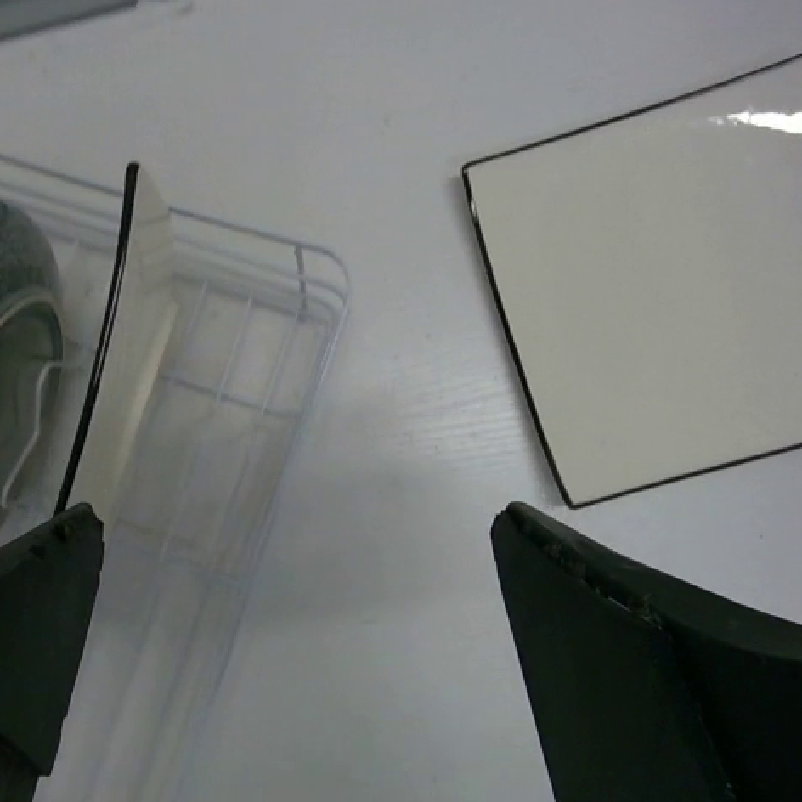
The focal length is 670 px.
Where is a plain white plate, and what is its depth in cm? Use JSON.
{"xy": [660, 242], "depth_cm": 40.1}
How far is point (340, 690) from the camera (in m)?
0.412
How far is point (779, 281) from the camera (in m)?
0.392
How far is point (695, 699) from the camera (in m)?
0.073
